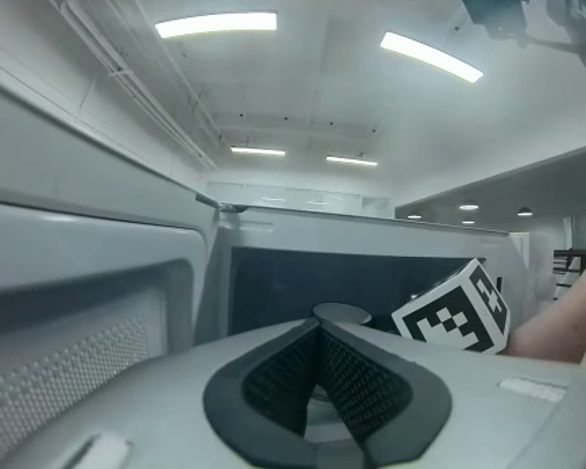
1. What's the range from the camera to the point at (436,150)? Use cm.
354.4cm
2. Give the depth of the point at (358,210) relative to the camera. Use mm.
5806mm
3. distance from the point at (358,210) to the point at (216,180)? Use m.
4.246m
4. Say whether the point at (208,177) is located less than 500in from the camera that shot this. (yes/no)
yes
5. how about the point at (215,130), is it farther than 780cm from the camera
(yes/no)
no
